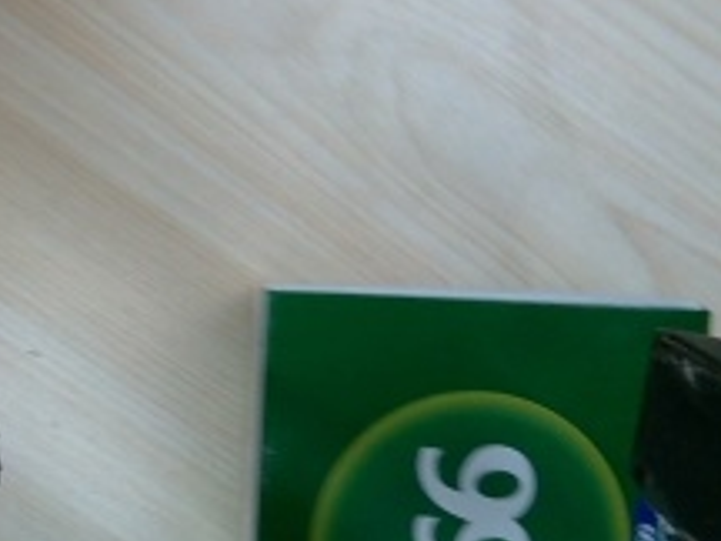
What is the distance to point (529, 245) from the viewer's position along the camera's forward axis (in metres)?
0.210

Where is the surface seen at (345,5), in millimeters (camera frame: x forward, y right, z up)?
(202, -5, 72)

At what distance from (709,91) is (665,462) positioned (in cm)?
15.7

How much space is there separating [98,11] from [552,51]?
0.124 metres

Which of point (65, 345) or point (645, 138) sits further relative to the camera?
point (645, 138)

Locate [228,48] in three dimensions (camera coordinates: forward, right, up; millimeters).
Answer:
(197, -36, 60)

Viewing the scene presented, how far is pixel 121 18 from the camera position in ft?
0.630

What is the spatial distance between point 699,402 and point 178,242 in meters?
0.139

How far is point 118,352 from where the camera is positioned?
189 millimetres

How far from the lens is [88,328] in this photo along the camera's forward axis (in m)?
0.188

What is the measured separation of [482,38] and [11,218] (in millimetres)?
137

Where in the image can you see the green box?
[472,512]

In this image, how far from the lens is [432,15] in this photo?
20.6 centimetres

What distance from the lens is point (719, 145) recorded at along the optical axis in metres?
0.219

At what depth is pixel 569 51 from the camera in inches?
8.36

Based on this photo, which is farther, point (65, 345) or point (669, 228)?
point (669, 228)

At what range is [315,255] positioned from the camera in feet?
0.654
